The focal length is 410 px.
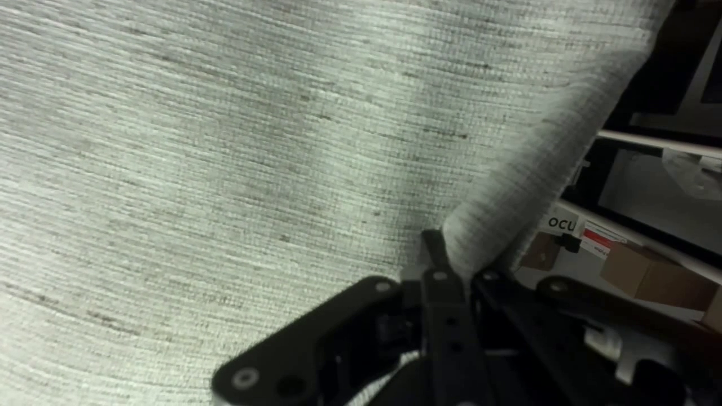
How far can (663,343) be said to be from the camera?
9.7 cm

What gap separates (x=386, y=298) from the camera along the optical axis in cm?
11.7

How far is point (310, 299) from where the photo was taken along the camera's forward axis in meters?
0.193

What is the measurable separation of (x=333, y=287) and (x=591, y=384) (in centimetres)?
12.9

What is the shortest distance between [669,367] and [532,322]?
3.3cm

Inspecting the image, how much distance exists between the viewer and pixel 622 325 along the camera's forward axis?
0.339 feet

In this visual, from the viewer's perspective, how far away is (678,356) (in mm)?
94

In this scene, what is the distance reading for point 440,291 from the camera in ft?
0.389

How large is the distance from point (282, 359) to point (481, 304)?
0.197 ft

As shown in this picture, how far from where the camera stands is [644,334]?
0.100m

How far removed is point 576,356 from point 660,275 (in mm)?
1562

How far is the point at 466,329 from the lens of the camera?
96 millimetres

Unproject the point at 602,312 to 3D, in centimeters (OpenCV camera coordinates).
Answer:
(6.2, 2.8, 10.8)

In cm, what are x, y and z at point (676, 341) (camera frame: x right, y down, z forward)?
(7.3, 3.2, 9.6)

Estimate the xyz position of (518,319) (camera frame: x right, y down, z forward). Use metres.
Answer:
(0.037, 0.027, 0.098)

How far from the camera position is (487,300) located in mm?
117
